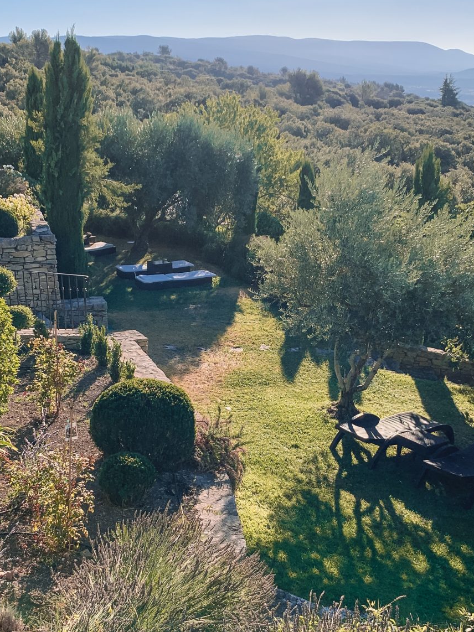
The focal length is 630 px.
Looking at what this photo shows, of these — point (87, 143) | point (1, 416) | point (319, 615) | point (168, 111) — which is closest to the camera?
point (319, 615)

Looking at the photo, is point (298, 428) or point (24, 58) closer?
point (298, 428)

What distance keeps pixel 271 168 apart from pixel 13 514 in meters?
20.7

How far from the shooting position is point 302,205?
910 inches

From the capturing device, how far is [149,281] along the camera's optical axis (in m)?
16.1

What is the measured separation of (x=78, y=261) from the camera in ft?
49.0

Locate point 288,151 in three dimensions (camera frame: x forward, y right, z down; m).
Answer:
(25.97, 2.02, -6.54)

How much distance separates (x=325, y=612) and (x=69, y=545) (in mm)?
2318

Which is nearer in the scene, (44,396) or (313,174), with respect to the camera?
(44,396)

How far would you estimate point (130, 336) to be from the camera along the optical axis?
12.0m

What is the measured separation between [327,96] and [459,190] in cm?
4150

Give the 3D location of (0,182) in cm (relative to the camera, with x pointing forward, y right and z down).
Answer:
(1424, -533, -299)

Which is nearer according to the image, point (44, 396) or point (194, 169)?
point (44, 396)

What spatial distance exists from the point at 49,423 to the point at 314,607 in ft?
12.2

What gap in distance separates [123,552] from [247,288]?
13.0m

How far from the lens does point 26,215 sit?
1339 centimetres

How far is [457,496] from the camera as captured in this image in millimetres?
8467

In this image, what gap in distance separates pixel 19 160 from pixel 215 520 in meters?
16.3

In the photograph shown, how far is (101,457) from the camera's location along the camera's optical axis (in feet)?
23.0

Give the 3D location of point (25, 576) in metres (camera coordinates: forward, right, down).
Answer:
(4.89, -1.70, 2.09)

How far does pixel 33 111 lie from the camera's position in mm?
18433

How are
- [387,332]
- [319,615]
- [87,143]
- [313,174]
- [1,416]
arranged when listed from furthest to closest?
[313,174]
[87,143]
[387,332]
[1,416]
[319,615]

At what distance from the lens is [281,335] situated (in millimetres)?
14439
